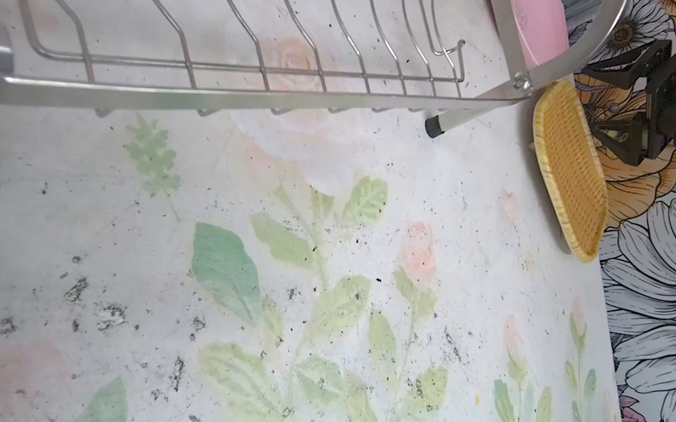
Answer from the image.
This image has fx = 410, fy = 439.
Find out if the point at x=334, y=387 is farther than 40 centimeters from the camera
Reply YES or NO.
NO
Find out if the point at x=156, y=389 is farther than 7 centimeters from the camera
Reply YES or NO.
YES
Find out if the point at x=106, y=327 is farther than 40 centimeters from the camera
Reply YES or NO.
NO
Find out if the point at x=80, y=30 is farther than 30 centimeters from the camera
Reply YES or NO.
NO
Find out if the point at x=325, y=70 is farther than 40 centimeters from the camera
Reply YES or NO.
NO
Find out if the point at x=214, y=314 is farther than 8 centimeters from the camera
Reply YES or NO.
YES
